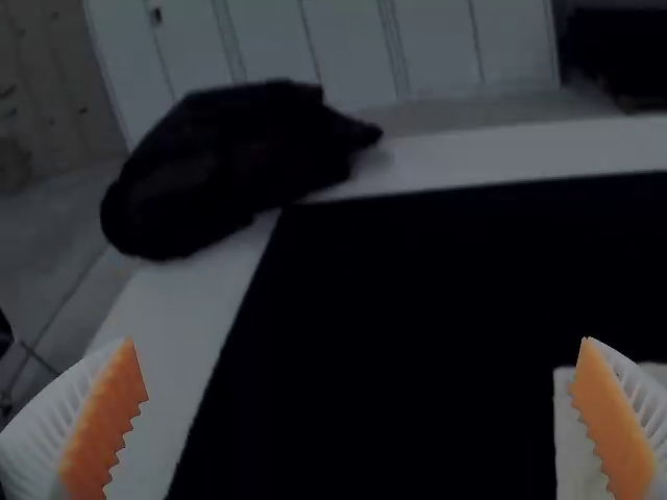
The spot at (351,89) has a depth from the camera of eleven feet.
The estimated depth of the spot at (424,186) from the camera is three feet.
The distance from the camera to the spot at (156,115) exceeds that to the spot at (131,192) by ten feet.
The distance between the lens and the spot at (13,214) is twelve feet.
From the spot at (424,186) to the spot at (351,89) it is nine feet.
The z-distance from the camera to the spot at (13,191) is fourteen feet.
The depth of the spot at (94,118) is twelve feet.
